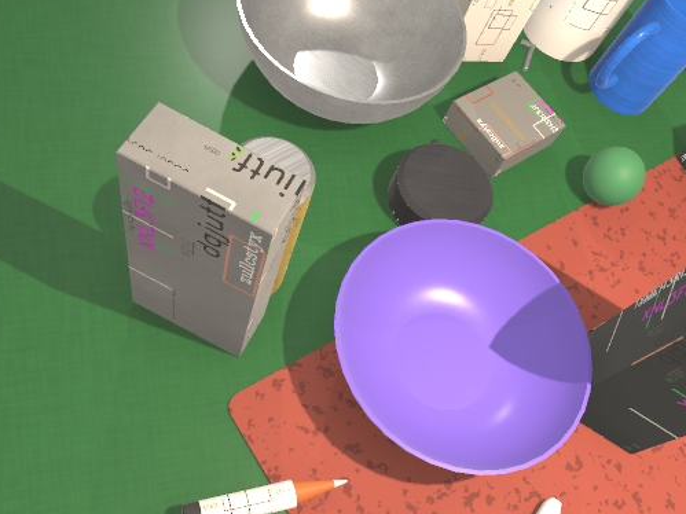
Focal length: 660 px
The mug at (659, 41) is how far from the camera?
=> about 62.7cm
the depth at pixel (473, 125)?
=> about 60.4cm
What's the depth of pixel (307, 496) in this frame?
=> about 42.5cm
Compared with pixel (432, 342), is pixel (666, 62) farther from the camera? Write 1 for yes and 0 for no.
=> 1
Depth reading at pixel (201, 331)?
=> about 46.7cm
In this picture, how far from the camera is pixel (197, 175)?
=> about 33.2cm
